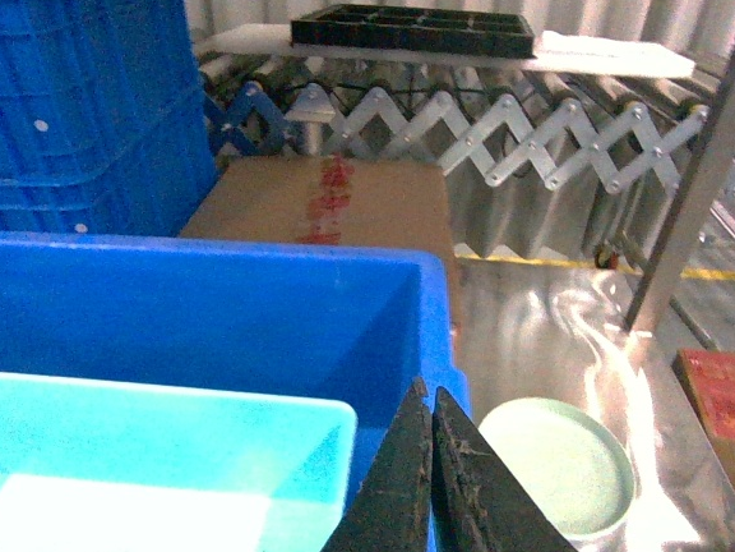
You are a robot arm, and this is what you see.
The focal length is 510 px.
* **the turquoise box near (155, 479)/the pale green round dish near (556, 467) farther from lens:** the pale green round dish
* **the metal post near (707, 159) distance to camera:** 668 mm
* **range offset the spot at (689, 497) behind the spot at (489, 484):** 550 mm
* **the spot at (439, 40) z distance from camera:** 1016 mm
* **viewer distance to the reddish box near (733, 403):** 825 mm
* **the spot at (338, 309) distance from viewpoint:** 379 mm
